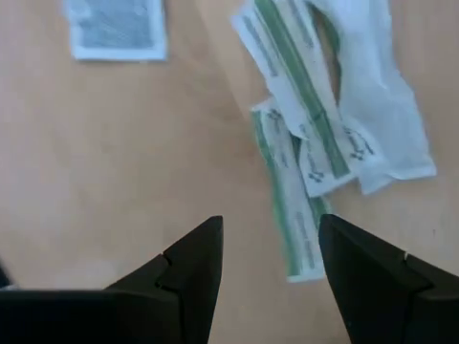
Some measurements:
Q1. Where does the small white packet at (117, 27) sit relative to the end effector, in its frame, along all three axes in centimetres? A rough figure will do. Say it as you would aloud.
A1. seven centimetres to the left / seven centimetres up / six centimetres forward

